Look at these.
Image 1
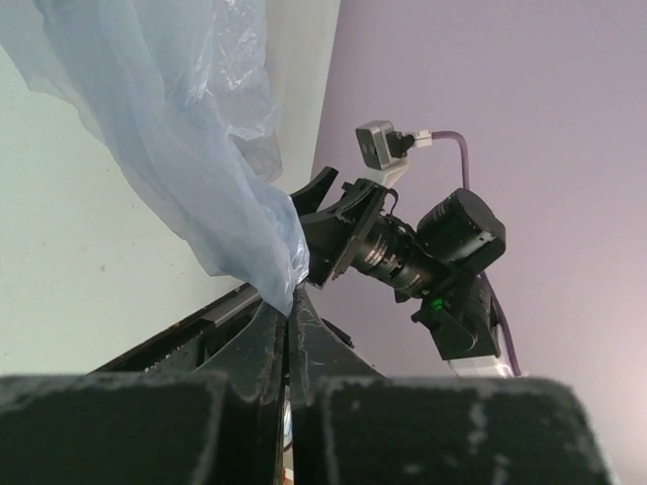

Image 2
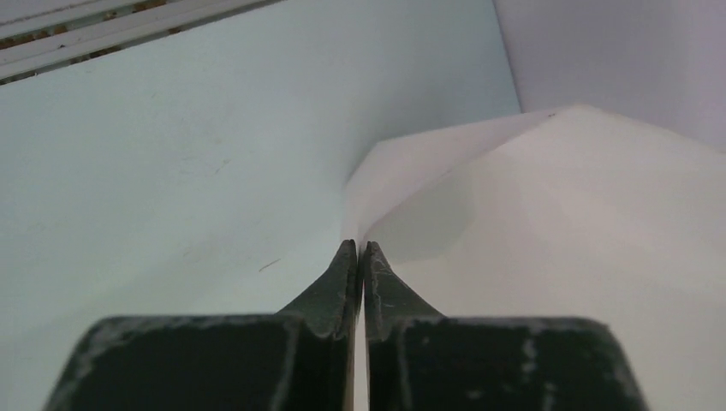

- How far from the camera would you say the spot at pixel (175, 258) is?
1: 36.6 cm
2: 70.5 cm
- 1
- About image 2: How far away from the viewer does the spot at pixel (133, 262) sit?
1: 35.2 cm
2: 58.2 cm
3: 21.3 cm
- 1
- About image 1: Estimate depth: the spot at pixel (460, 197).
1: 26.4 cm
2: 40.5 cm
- 2
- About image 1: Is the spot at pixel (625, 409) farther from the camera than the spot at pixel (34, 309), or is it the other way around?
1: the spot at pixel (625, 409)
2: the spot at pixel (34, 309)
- 1
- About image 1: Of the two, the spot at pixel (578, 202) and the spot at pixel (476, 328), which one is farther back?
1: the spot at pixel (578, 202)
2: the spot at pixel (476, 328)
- 1
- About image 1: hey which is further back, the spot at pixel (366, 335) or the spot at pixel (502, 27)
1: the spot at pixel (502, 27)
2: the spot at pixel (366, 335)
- 2
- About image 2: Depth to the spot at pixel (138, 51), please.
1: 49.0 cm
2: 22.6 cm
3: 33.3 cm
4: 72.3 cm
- 3
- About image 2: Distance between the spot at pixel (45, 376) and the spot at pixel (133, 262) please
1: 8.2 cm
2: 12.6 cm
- 2
